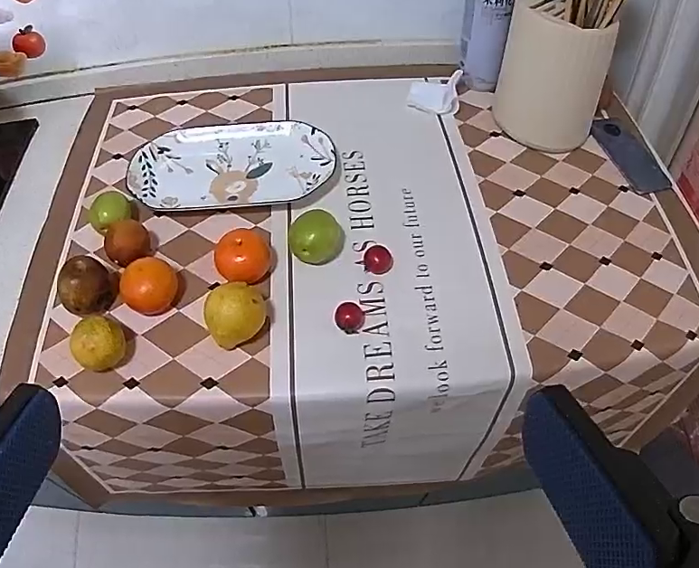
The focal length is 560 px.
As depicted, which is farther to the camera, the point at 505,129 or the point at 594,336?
the point at 505,129

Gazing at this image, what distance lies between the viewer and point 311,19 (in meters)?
0.803

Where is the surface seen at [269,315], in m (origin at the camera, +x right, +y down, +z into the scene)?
(-0.085, 0.034, 0.598)

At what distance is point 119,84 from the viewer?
2.757 ft

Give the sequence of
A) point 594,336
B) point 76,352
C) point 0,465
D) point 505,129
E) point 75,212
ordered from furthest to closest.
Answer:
point 505,129
point 75,212
point 594,336
point 76,352
point 0,465

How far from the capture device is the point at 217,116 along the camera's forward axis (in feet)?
2.625

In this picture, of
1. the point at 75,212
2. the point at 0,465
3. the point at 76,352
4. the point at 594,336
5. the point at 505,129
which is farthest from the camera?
the point at 505,129

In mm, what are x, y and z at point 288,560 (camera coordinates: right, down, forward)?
(-120, 621, 1138)

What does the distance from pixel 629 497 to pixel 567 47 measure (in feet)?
2.202

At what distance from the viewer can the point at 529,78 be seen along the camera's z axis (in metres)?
0.684

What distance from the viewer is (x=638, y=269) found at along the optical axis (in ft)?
2.081

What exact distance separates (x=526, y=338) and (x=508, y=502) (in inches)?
32.17

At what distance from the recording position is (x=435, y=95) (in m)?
0.813

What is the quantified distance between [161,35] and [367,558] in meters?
1.126

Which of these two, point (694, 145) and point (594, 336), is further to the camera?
point (694, 145)

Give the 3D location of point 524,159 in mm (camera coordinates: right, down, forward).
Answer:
(250, -169, 747)

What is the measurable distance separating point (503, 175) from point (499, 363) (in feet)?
0.926

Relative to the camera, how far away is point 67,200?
2.277ft

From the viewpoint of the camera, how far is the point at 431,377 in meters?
0.557

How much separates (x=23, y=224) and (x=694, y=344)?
2.868ft

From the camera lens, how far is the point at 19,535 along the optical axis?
43.48 inches

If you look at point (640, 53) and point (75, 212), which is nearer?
point (75, 212)

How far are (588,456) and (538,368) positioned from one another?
19.77 inches
